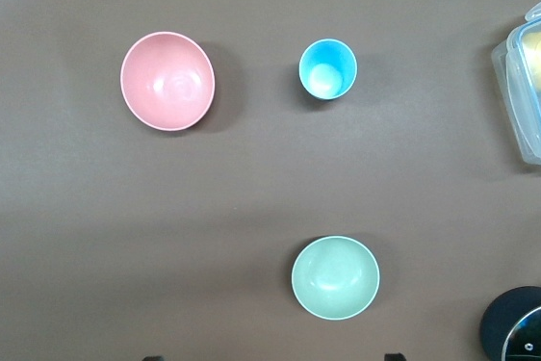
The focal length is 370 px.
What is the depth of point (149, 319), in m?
0.645
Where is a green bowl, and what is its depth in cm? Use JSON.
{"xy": [335, 270], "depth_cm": 61.7}
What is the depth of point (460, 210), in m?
0.602
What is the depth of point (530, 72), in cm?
50.4
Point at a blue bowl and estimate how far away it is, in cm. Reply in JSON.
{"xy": [327, 65], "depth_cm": 56.5}
